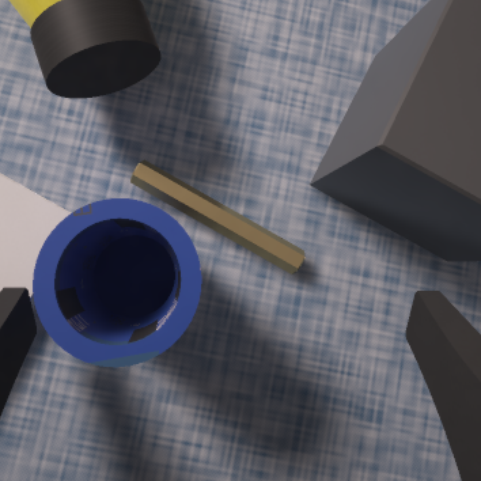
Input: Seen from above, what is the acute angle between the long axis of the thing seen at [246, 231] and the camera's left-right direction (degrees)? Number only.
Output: 29
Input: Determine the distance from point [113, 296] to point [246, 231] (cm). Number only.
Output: 4.0
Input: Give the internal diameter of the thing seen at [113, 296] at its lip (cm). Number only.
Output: 2.3
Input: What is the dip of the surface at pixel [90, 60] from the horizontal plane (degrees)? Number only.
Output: 90
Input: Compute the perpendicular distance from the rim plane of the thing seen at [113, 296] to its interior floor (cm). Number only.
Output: 4.2
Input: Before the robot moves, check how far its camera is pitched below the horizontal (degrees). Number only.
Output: 81
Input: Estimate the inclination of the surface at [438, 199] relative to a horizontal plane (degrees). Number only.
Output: 90
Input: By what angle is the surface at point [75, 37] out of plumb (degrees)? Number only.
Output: 75
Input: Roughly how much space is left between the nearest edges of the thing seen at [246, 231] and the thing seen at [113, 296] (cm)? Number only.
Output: 0.7
